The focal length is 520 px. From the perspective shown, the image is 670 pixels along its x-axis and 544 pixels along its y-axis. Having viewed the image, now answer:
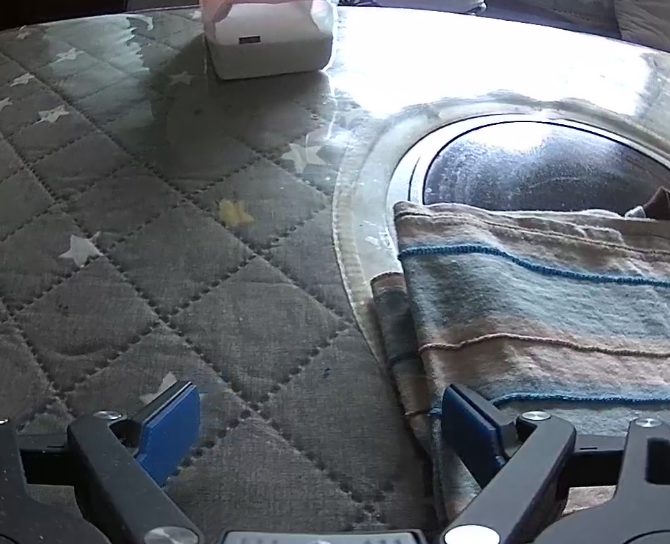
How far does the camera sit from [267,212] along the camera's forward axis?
0.251m

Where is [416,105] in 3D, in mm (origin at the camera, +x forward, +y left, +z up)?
(340, -56, 114)

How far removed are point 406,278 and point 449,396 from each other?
2.84 inches

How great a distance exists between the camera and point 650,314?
0.620 feet

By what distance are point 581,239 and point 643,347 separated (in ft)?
0.194

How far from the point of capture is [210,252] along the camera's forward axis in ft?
0.756

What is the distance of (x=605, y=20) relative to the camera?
161.8 cm

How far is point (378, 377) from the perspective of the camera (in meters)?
0.191

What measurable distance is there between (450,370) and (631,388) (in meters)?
0.069

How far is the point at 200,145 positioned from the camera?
11.47 inches

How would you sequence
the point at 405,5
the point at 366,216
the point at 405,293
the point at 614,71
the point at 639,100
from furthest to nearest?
1. the point at 405,5
2. the point at 614,71
3. the point at 639,100
4. the point at 366,216
5. the point at 405,293

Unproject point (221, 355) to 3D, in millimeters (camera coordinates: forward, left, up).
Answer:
(193, 43, -32)

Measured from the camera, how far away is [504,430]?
0.340 feet

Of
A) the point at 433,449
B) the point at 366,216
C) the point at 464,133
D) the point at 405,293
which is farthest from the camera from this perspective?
the point at 464,133

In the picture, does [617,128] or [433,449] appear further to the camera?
[617,128]

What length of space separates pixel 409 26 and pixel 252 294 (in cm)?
35.8

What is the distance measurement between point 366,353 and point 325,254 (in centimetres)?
5.6

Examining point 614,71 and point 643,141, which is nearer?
point 643,141

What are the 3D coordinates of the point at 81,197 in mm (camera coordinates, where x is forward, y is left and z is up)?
(254, 137, 40)

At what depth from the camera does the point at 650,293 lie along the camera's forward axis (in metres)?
0.196

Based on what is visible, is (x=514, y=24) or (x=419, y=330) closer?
(x=419, y=330)

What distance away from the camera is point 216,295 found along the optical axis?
214 millimetres

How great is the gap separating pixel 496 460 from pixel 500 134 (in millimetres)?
273
